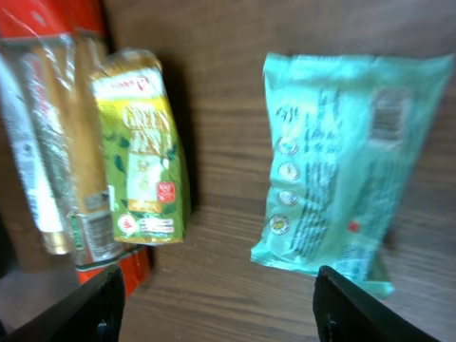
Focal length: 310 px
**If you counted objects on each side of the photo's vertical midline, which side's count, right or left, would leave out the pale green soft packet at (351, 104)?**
left

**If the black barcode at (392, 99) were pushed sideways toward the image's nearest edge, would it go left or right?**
right

